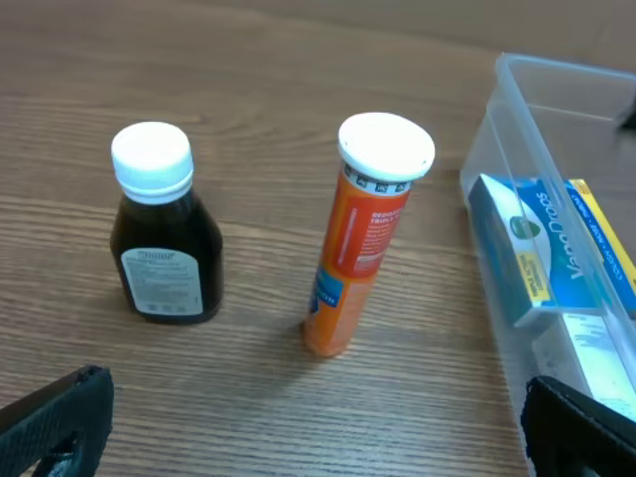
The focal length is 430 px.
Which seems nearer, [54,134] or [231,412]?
[231,412]

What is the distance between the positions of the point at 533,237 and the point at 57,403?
24.5cm

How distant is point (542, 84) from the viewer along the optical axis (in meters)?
0.32

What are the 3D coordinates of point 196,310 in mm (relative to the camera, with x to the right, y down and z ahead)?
(-65, 39, 230)

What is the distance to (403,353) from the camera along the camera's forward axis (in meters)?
0.25

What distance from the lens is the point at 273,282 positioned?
0.27 meters

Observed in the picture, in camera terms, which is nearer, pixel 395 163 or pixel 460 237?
pixel 395 163

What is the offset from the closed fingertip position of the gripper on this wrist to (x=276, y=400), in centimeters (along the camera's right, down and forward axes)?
(-2.0, 4.8, 12.3)

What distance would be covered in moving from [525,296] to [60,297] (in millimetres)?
255

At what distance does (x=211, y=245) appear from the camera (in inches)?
7.97

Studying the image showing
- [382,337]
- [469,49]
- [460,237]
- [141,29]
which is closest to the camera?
[382,337]

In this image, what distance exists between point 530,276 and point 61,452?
0.739 ft

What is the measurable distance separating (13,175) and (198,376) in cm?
20.2

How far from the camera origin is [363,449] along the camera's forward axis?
8.17 inches

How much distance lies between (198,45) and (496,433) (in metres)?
0.45

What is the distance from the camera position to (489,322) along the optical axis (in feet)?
0.88

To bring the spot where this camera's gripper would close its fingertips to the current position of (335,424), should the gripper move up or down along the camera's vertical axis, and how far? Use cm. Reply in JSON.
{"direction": "down", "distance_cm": 5.9}

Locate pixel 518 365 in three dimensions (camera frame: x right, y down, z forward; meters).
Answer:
(0.113, 0.071, 0.240)

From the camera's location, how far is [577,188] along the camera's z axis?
0.941ft

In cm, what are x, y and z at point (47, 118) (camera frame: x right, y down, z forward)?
(-21.6, -9.6, 34.0)

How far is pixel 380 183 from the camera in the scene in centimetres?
14.5

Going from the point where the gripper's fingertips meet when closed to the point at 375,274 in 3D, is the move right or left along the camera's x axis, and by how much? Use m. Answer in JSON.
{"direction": "right", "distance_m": 0.026}

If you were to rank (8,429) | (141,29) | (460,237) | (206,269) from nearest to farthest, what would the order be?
(8,429) → (206,269) → (460,237) → (141,29)

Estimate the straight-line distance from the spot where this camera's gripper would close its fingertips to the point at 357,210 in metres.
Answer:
0.08

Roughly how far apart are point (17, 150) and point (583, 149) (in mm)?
445

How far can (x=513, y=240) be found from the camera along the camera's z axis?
0.821 ft
